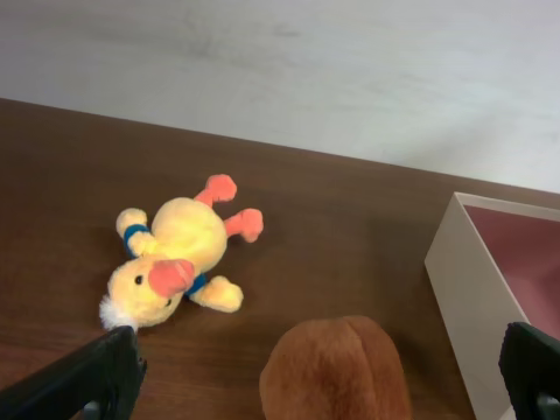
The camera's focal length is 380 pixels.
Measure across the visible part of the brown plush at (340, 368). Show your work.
Actual size ≈ 7.7 cm
Opposite edges: (265, 368), (401, 368)
Size in the image = 401 - 265 = 136 px
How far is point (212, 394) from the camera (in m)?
0.249
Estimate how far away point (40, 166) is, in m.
0.434
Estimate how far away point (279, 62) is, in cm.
55.5
